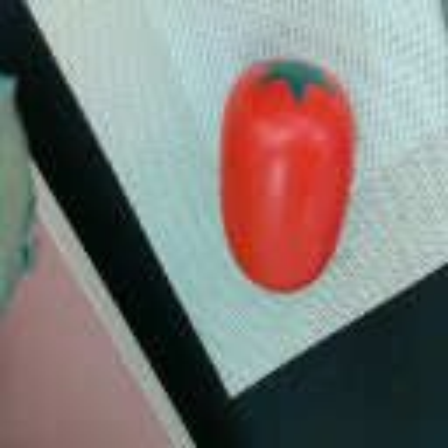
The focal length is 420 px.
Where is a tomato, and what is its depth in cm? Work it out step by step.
Location: (288, 173)
Endpoints: (222, 176), (351, 176)
Apparent size = 351 - 222 = 129 px
True size ≈ 4.2 cm
Distance = focal length · true size / apparent size = 420 · 4.2 / 129 = 13.7 cm
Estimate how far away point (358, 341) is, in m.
0.205
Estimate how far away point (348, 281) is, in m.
0.194
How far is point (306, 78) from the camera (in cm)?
13.5
